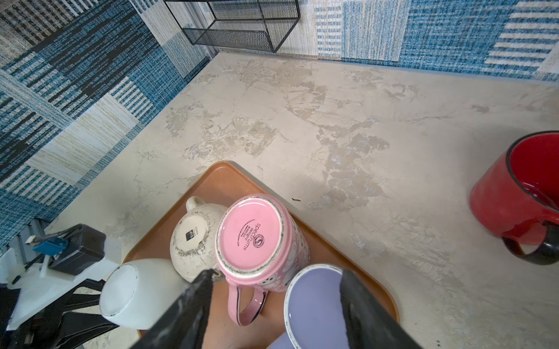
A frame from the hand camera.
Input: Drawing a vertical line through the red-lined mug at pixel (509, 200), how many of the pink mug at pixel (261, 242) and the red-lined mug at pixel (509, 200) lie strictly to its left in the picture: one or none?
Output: one
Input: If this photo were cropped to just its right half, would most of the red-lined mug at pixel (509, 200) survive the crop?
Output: yes
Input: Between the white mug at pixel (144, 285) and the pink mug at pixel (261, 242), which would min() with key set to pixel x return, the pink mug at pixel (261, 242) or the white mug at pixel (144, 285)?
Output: the white mug
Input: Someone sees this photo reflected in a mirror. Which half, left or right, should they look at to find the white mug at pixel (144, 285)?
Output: right
